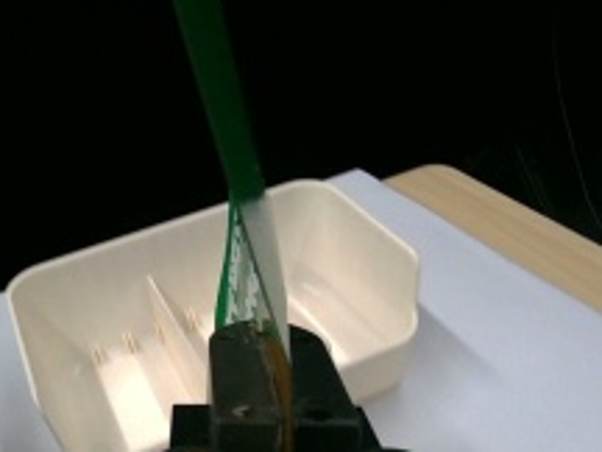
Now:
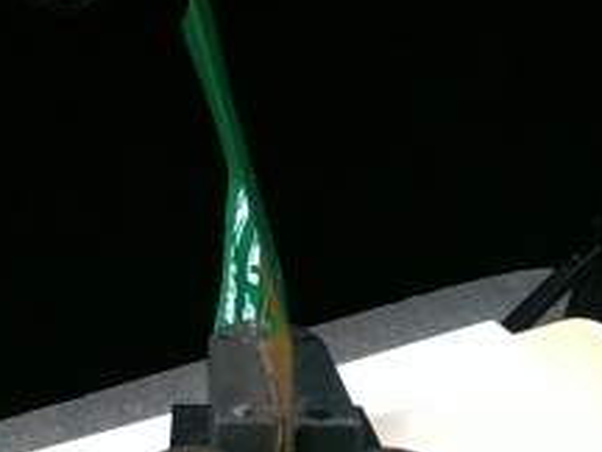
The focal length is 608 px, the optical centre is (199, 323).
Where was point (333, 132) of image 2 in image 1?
[235, 51]
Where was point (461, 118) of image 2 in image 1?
[350, 31]
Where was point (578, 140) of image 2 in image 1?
[458, 47]
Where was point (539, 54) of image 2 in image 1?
out of view
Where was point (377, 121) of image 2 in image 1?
[275, 38]
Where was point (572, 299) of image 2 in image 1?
hidden
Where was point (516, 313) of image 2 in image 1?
hidden
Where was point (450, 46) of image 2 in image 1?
out of view
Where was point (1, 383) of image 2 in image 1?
out of view
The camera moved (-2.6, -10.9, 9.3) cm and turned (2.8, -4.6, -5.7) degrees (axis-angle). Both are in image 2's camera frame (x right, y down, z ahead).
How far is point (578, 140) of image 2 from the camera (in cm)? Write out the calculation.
In image 1: (458, 47)
Lens distortion: small
Corrected for the turn = (458, 47) rotated by (-2.8, 4.6, 5.7) degrees = (537, 102)
Shift in x = 537 - 578 = -41 px
Pixels from centre = 537 - 199 = 338 px
Depth = (focal length × move right - pixels from centre × move ahead) / shift = (608 × (-2.6) - 338 × 9.3) / (-41) = (-1580.8 - 3143.4) / (-41) = -4724.2 / (-41) = 115.2 cm
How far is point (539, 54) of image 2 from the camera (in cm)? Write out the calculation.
In image 1: out of view, so can't triangulate
Estimated depth ≈ 104.7 cm
